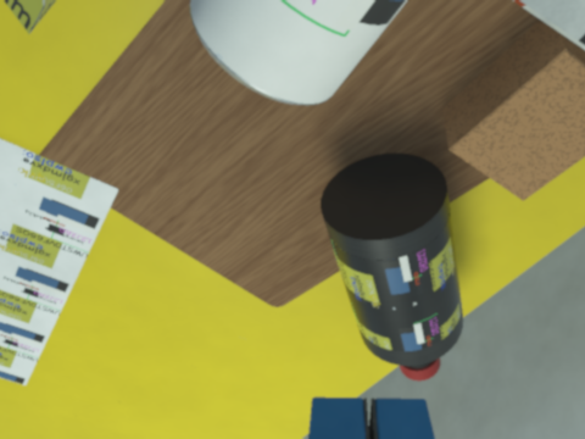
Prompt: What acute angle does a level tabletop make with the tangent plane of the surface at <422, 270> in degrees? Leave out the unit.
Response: 28

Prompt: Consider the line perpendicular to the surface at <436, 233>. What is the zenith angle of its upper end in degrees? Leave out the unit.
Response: 50

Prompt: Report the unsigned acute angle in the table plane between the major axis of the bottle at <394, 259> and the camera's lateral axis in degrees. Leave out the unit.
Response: 75

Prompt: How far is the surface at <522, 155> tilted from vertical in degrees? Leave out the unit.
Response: 90

